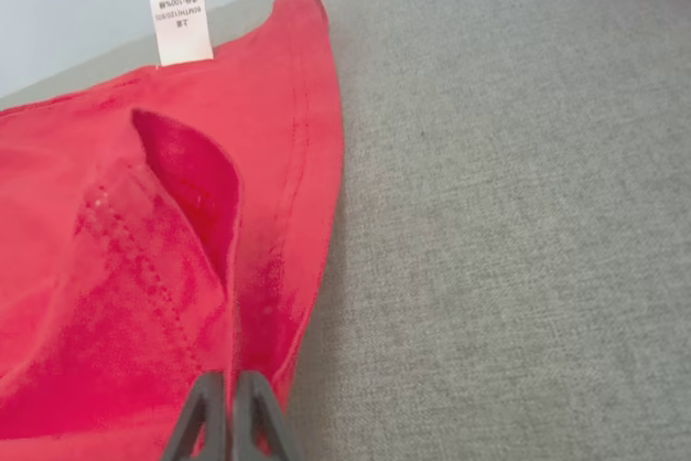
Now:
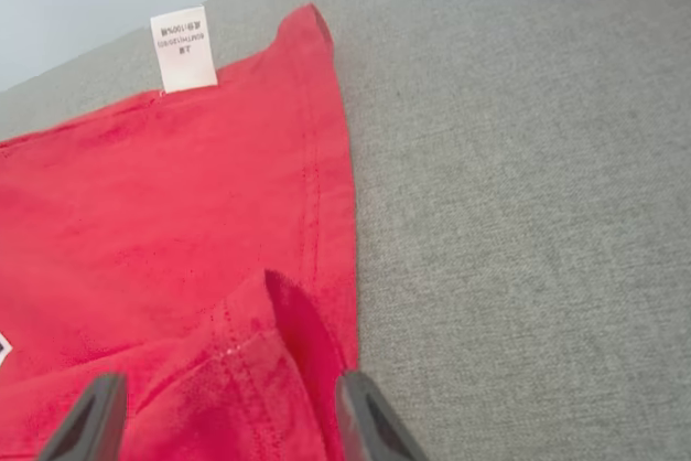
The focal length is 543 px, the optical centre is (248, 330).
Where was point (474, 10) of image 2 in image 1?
[509, 35]
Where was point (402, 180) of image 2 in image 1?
[428, 245]
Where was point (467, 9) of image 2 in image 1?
[501, 34]
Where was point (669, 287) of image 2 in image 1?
out of view
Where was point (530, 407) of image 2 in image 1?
out of view
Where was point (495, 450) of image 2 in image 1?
out of view
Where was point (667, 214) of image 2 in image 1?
out of view
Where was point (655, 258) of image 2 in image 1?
out of view
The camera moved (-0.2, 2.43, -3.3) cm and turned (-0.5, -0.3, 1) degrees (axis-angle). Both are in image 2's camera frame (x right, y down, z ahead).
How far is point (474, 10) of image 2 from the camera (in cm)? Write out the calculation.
Same point in image 1: (509, 35)
Lens distortion: small
Without the rotation = (509, 35) rotated by (0.5, 0.3, -1) degrees = (509, 24)
Disparity in x = 509 - 474 = 35 px
Pixels from centre = 509 - 248 = 261 px
Depth = (focal length * move right - pixels from centre * move ahead) / disparity = (543 * (-0.2) - 261 * (-3.3)) / 35 = (-108.6 - (-861.3)) / 35 = 752.7 / 35 = 21.5 cm
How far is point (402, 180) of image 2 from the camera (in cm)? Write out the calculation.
Same point in image 1: (428, 245)
Lens distortion: small
Without the rotation = (428, 245) rotated by (0.5, 0.3, -1) degrees = (430, 237)
Disparity in y = 237 - 180 = 57 px
Pixels from centre = 237 - 330 = -93 px
Depth = (focal length * move down - pixels from centre * move ahead) / disparity = (543 * 2.43 - (-93) * (-3.3)) / 57 = (1319.49 - 306.9) / 57 = 1012.59 / 57 = 17.8 cm
